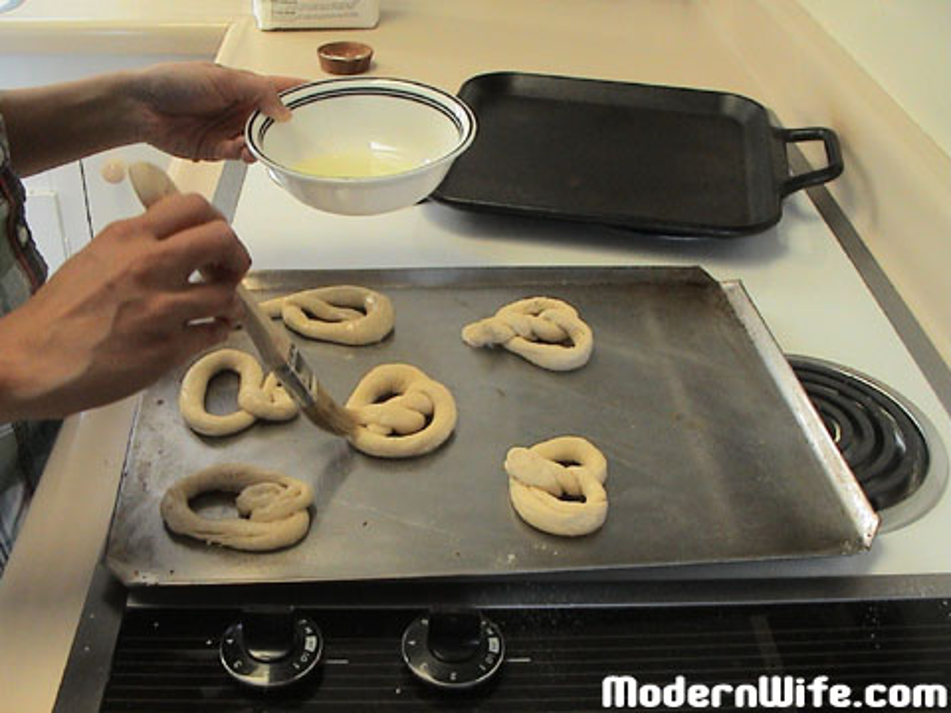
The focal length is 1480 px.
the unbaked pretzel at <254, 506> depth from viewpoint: 88.5 cm.
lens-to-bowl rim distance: 112.6 cm.
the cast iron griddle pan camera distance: 125.3 cm.
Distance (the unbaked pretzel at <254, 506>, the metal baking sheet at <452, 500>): 12.1 cm.
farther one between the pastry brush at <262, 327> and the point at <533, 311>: The point at <533, 311>.
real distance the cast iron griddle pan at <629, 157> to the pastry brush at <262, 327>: 46.1 cm.
